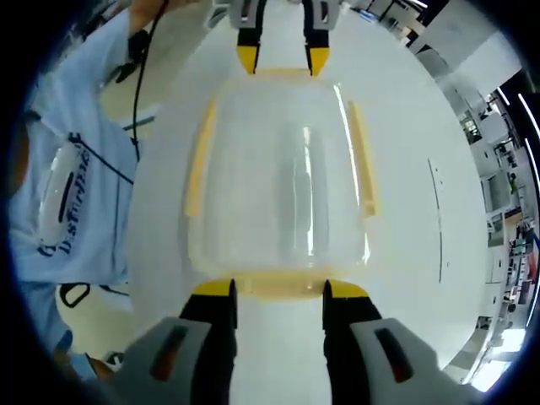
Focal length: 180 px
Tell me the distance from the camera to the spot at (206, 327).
That's 6 centimeters.

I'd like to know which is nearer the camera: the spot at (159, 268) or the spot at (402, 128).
I'd say the spot at (159, 268).

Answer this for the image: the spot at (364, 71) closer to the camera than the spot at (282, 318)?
No

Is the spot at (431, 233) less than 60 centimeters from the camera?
Yes

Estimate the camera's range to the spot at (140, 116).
Approximately 36 centimeters.

